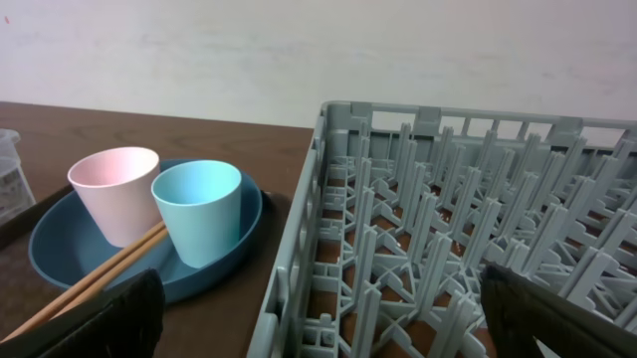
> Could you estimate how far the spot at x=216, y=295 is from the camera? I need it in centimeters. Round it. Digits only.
29
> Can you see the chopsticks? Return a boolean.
true
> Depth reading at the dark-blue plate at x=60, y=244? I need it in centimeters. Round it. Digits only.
29
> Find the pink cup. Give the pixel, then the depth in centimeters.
x=114, y=189, 28 cm
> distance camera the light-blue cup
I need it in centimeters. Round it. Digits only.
25
